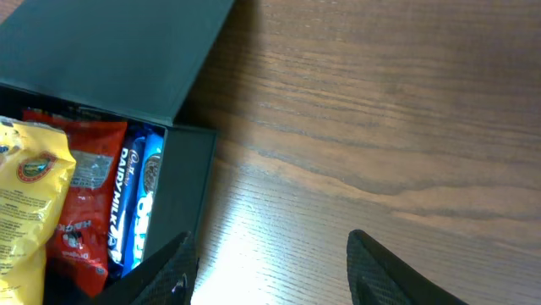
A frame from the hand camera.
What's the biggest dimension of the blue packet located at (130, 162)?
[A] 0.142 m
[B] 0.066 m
A
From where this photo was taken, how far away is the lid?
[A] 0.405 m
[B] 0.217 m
B
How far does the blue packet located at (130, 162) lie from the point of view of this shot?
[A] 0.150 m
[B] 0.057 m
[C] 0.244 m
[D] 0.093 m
C
